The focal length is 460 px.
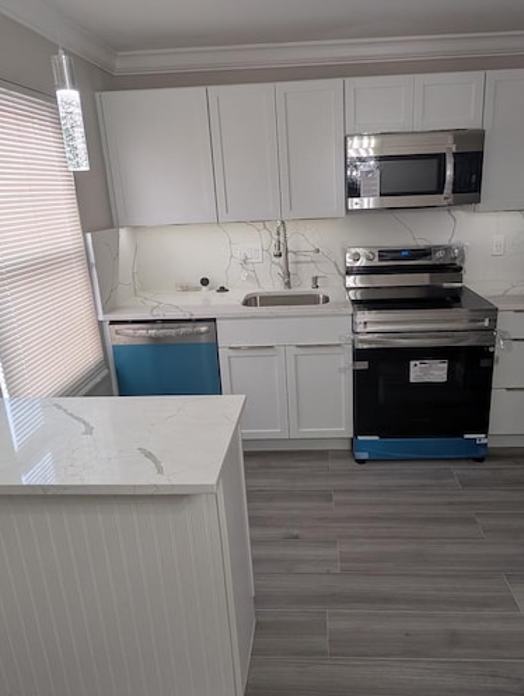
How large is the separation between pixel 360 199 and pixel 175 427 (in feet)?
5.86

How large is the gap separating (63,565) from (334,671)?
978 mm

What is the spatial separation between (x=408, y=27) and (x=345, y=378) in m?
2.05

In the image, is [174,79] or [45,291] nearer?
[45,291]

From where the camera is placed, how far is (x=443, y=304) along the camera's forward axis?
2.61 metres

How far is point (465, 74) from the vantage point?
2.38 metres

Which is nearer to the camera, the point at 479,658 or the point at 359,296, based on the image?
the point at 479,658

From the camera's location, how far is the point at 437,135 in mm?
2430

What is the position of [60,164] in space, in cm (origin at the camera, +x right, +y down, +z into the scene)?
(-102, -96, 236)

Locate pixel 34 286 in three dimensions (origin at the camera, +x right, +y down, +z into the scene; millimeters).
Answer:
(-1037, -305, 2189)

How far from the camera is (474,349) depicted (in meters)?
2.48

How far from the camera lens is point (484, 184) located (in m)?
2.59

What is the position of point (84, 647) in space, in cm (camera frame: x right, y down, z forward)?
(-54, 92, 158)

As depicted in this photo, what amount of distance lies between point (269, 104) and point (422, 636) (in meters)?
2.68

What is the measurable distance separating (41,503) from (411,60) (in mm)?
2974

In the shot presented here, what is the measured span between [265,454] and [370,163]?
75.2 inches

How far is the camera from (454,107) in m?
2.44

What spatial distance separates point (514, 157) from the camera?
2506 mm

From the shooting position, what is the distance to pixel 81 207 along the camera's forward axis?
2539mm

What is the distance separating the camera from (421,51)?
2.53 meters

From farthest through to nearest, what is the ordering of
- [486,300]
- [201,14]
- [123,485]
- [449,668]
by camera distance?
[486,300] > [201,14] > [449,668] > [123,485]

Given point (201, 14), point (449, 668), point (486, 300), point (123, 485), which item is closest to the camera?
point (123, 485)
